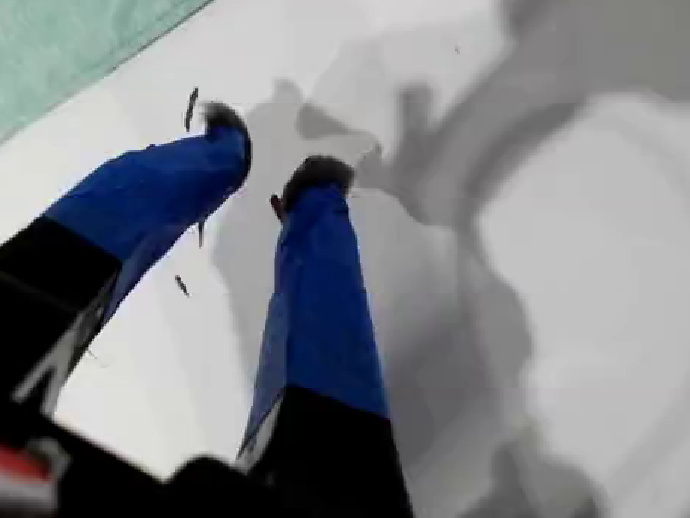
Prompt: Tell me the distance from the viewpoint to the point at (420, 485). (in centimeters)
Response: The depth is 20.1 cm.

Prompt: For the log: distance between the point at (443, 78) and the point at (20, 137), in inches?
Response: Approximately 5.8 in.

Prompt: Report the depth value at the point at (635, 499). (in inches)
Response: The depth is 7.0 in.

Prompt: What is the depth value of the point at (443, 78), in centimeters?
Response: 17.5 cm from the camera.

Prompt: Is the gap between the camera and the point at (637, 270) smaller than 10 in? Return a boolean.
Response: True

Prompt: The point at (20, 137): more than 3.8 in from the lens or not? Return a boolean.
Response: True

